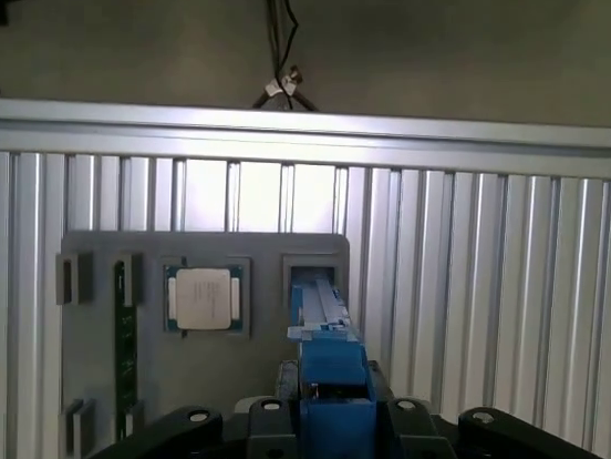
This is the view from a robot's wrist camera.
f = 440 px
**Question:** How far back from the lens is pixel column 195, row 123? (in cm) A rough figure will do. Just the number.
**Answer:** 31

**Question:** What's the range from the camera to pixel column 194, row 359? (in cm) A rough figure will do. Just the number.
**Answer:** 31

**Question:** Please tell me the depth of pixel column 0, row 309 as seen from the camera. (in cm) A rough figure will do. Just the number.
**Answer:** 31

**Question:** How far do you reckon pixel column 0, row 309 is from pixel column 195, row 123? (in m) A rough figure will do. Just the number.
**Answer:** 0.19

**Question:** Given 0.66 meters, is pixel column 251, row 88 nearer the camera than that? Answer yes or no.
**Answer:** No.

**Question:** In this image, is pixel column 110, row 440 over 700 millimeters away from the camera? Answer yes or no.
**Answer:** No.

